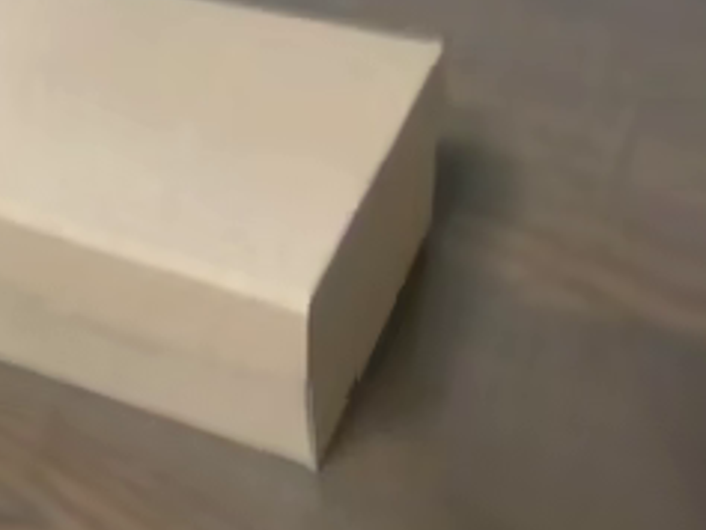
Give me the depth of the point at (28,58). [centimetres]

36.0cm

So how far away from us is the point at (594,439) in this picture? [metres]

0.369m

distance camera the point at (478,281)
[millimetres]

422mm

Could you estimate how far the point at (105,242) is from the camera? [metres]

0.297m

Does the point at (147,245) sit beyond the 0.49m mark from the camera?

no

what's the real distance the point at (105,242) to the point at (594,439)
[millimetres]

196mm

